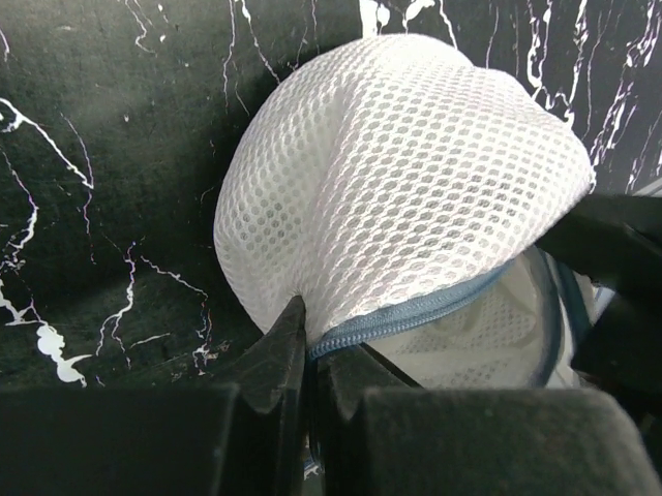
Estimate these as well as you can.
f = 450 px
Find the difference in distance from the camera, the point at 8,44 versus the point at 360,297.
It's 2.1 centimeters farther away.
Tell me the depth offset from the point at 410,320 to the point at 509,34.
That's about 15.4 centimeters.
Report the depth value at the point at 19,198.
Close to 14.0 centimeters.
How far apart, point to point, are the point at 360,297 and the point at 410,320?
Best guess: 1.3 centimeters.
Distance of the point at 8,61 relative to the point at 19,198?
Approximately 4.1 centimeters.
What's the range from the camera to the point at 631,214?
It's roughly 14.6 centimeters from the lens.
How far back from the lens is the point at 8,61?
Close to 12.6 centimeters.
